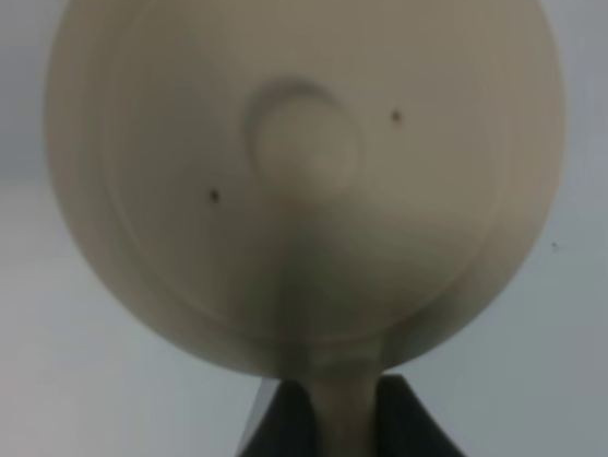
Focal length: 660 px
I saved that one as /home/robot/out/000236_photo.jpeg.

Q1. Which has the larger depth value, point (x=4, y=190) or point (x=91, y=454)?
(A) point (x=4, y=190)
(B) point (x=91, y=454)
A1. B

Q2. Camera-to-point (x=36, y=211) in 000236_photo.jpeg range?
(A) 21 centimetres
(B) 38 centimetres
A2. A

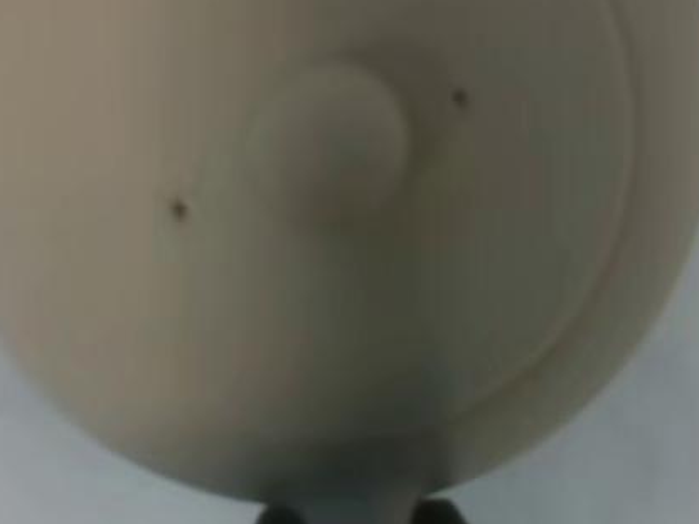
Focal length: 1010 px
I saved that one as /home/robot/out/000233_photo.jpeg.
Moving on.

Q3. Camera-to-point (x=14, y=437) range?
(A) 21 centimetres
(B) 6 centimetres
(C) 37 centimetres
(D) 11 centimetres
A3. A

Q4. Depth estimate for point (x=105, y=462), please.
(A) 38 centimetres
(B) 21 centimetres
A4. B

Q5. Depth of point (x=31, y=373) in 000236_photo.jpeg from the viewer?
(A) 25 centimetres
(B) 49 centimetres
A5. A

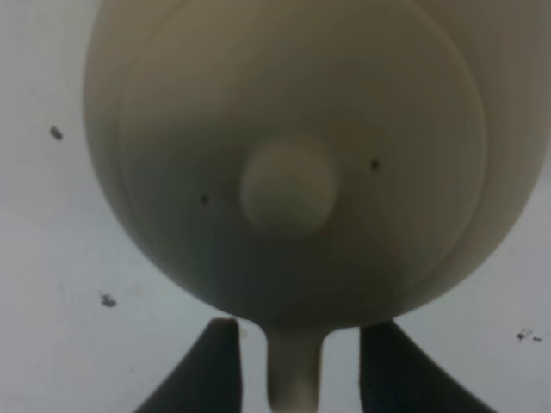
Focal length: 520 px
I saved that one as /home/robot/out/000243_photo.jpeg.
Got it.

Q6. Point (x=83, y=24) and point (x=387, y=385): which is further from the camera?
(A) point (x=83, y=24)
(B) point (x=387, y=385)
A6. A

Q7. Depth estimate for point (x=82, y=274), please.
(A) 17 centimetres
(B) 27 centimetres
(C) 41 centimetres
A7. A

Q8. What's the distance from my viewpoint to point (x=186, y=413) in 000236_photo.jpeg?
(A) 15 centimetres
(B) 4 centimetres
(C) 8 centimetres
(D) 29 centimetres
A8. D

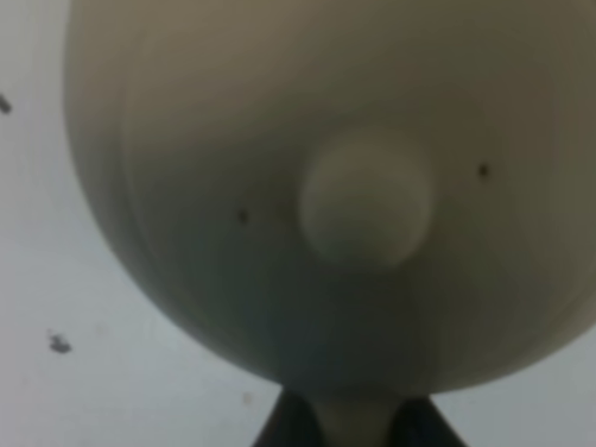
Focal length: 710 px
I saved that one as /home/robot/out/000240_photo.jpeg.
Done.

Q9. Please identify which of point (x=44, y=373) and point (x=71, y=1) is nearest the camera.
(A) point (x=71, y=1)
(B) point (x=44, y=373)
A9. A

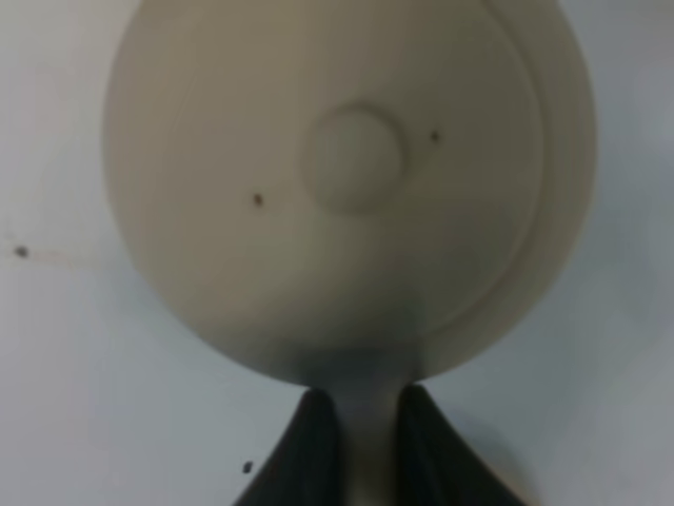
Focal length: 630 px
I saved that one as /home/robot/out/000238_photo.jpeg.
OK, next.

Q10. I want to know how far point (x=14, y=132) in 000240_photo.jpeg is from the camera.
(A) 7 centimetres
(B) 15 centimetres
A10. B

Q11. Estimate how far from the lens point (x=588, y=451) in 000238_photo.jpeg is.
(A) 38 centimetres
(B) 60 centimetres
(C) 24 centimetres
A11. C

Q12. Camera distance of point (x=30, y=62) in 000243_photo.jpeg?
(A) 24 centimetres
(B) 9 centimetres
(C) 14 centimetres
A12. C

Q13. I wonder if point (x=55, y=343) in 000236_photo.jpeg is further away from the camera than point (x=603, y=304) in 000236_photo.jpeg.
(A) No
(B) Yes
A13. A

